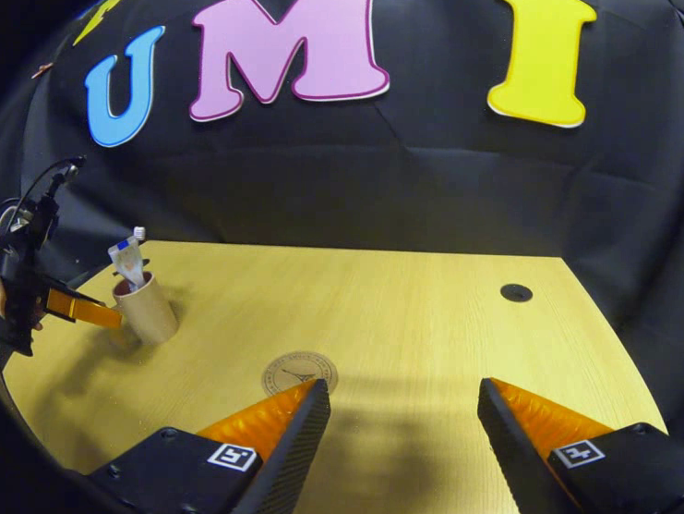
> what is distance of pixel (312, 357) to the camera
345 mm
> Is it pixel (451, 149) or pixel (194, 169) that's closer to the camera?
Pixel (451, 149)
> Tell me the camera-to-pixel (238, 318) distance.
428 mm
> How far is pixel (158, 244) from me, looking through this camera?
737 mm
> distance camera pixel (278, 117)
433 mm
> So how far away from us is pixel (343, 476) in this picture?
194 mm
